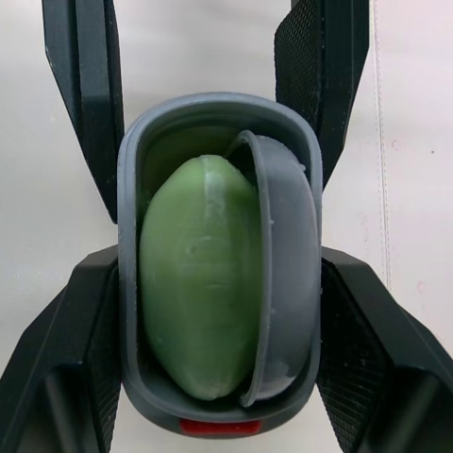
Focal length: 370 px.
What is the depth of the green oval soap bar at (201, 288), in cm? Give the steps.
Actual span ≈ 4.5 cm
Opposite edges: (201, 156), (201, 398)
Span in pixels = 398 − 156 = 242 px
Depth = focal length × actual span / span in pixels = 370 × 4.5 / 242 = 6.9 cm
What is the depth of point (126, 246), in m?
0.070
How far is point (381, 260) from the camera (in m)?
0.210
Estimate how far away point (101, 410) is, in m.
0.062
